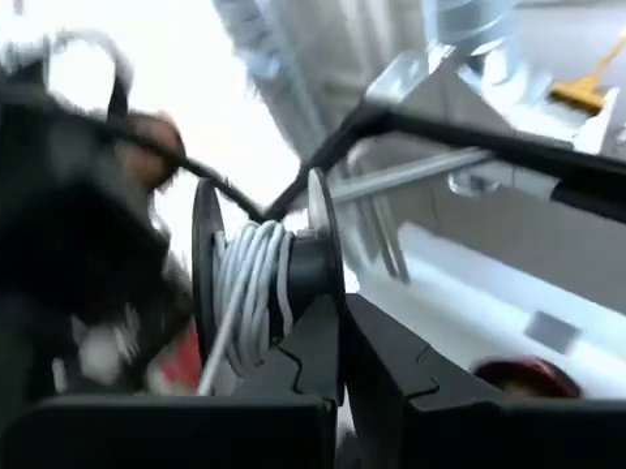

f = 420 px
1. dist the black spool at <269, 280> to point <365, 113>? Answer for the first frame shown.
My estimate is 620 millimetres.
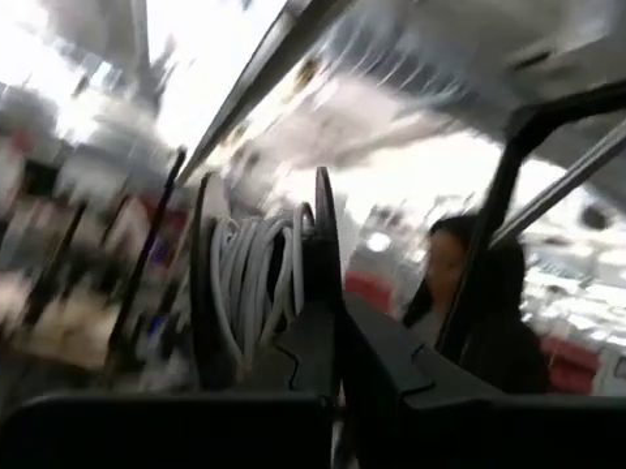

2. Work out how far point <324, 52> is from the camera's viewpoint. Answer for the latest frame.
The camera is 2737 millimetres from point <324, 52>.
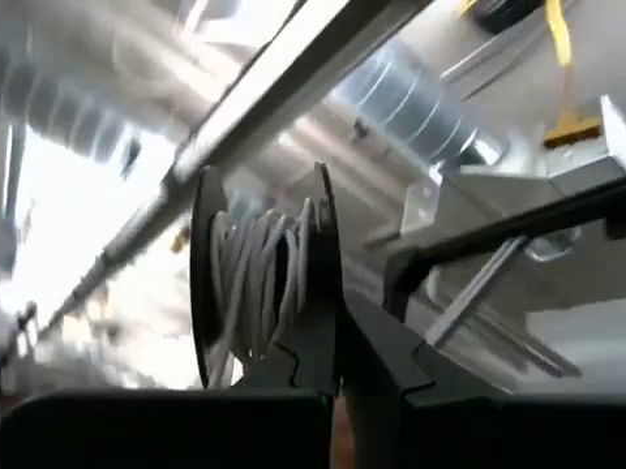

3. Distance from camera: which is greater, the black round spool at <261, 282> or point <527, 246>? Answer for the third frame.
Point <527, 246> is the farther one.
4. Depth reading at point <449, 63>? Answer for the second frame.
It's roughly 2713 millimetres from the lens.
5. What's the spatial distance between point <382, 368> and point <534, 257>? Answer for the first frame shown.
Roughly 3413 millimetres in a straight line.
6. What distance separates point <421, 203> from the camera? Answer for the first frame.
Estimated at 3670 millimetres.
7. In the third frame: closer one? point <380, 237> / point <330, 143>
Point <330, 143> is closer to the camera.
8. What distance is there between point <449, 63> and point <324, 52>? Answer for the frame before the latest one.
I'd say 798 millimetres.
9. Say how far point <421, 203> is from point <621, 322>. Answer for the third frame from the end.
Close to 1619 millimetres.
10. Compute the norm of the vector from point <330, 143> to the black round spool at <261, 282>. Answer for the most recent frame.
Roughly 2336 millimetres.
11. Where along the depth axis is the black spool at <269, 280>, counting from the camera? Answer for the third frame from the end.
115 millimetres.
